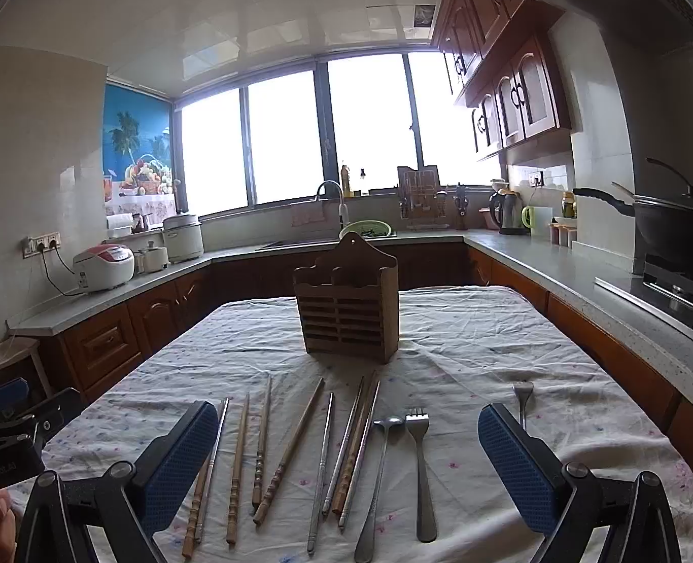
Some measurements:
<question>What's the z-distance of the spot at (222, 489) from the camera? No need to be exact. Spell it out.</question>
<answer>Twenty-two centimetres.</answer>
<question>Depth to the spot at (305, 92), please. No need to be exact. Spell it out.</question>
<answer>Two hundred nineteen centimetres.</answer>
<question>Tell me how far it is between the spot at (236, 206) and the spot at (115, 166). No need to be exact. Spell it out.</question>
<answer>One hundred nine centimetres.</answer>
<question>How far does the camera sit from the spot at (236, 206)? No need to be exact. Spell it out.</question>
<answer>Two hundred forty-seven centimetres.</answer>
